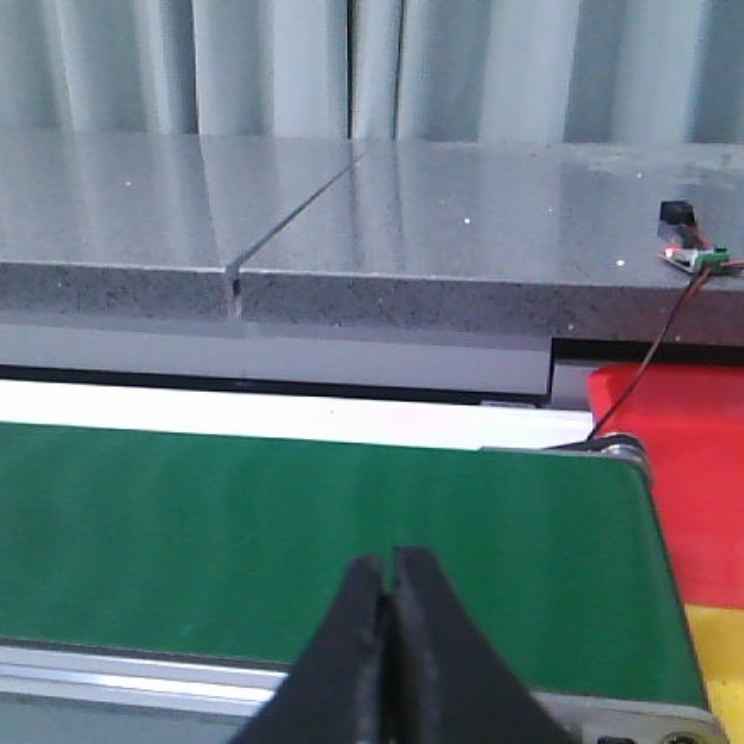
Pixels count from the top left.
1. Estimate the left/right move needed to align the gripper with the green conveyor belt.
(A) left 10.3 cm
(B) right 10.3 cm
(A)
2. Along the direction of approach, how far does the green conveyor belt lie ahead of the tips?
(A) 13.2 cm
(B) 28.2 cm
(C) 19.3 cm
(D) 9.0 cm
(C)
